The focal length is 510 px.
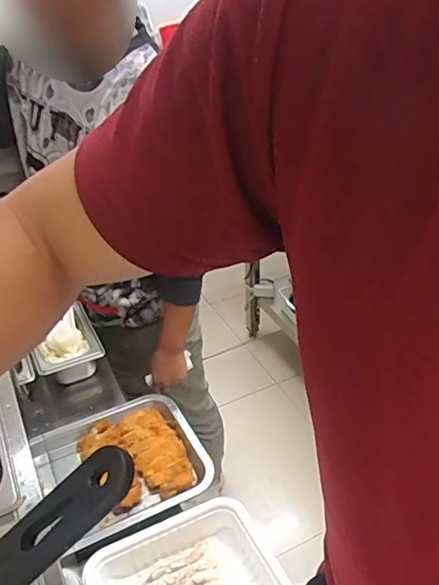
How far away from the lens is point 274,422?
5.717 feet

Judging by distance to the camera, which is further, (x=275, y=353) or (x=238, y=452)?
(x=275, y=353)

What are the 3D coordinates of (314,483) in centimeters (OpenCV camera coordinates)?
(30.6, 61.3, 155.8)

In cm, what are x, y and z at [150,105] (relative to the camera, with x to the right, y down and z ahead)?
(-3.5, -9.5, 28.1)

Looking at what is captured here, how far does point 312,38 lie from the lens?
21.5 cm

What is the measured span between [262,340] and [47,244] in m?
1.80

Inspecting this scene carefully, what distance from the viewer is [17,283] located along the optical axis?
0.32 meters

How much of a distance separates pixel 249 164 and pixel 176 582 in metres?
0.50

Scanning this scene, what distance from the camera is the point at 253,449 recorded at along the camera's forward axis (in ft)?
5.43

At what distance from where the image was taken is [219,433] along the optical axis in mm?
1319

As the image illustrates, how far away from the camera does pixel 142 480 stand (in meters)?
0.67

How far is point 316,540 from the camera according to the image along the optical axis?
4.484 ft

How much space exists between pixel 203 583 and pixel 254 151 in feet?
1.65

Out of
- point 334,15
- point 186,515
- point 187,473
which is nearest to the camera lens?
point 334,15

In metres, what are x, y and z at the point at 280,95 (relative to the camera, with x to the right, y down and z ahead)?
(0.026, -0.083, 0.230)

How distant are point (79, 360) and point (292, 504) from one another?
3.192 feet

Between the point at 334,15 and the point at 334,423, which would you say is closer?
the point at 334,15

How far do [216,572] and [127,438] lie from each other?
235 mm

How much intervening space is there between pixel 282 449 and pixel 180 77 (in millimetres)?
1548

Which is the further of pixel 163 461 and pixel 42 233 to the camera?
pixel 163 461

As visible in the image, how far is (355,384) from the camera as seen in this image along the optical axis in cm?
27.2

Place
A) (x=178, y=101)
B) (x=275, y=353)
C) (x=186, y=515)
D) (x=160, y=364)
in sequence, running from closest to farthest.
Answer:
(x=178, y=101) < (x=186, y=515) < (x=160, y=364) < (x=275, y=353)

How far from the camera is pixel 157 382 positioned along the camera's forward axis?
39.82 inches
